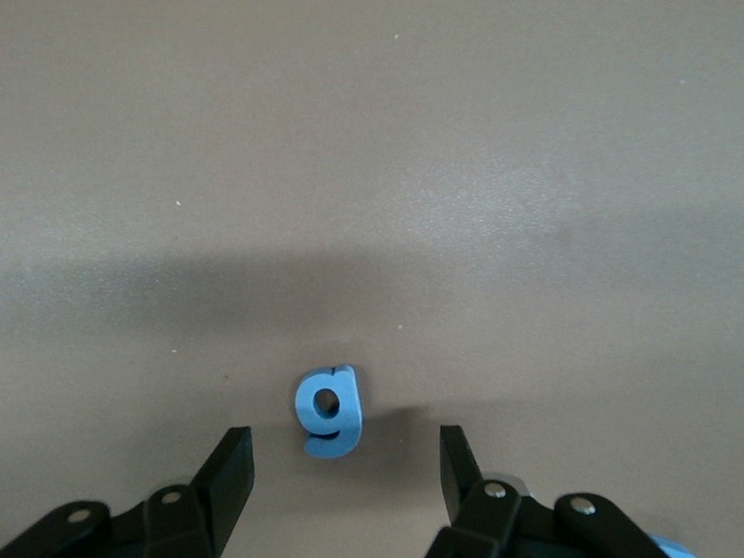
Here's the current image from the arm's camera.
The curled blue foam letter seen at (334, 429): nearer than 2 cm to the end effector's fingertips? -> yes
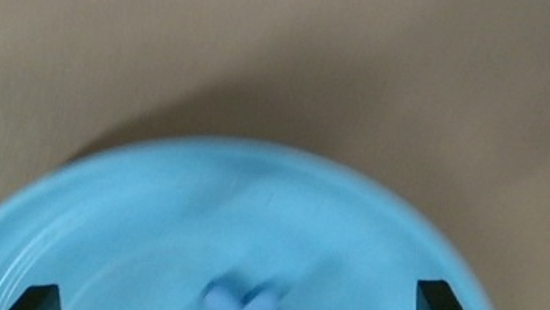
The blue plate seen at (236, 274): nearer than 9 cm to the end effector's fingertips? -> yes
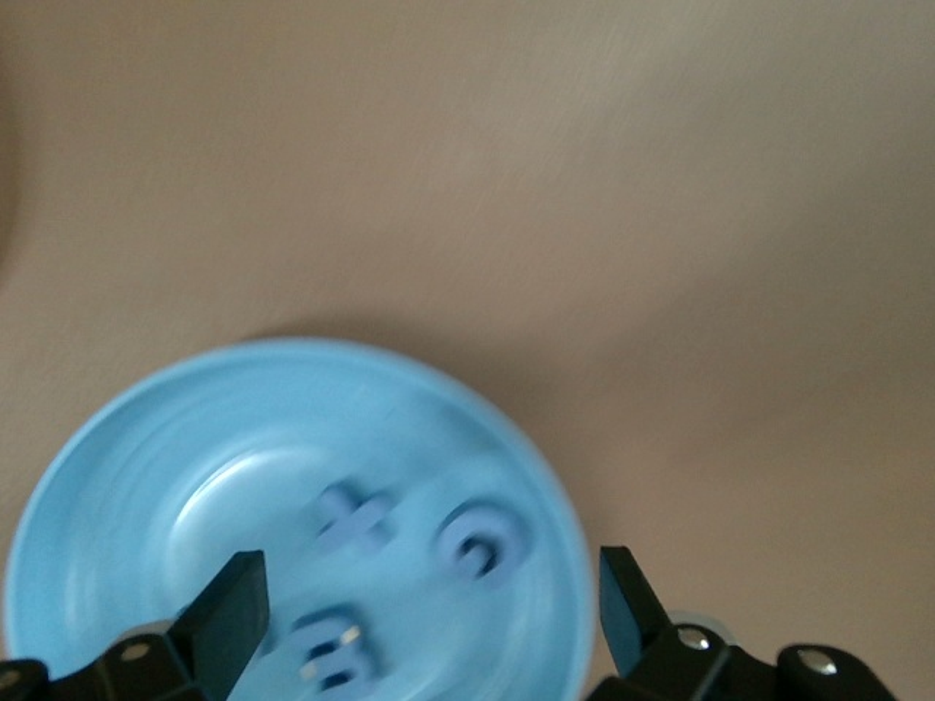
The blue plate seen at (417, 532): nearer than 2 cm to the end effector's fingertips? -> no
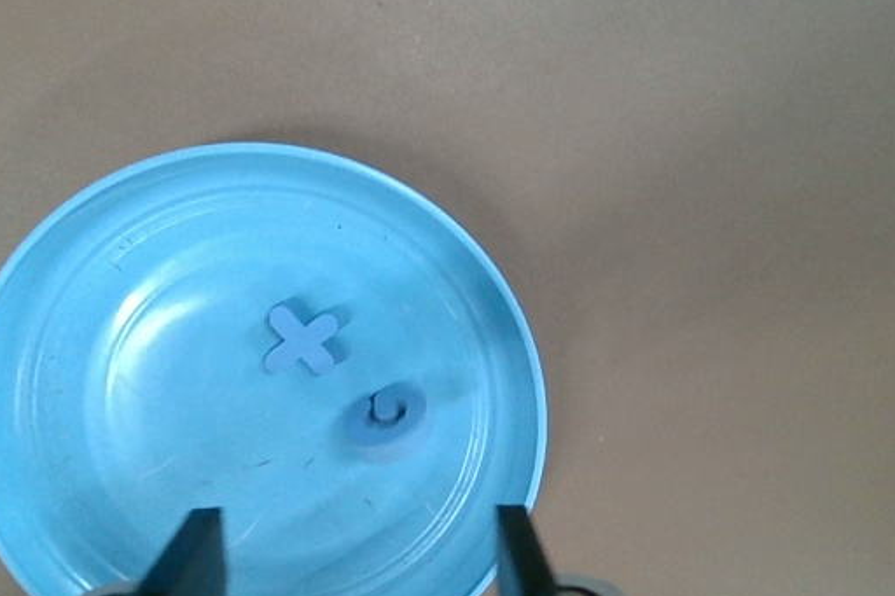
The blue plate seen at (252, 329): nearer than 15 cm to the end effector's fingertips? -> yes
